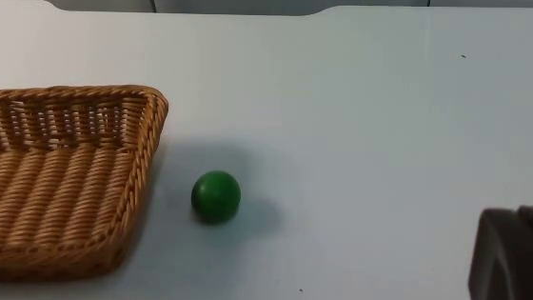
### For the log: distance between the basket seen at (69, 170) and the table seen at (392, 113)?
330 millimeters

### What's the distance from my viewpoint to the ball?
501 millimeters

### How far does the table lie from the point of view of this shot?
622 millimeters

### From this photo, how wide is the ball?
44 millimeters

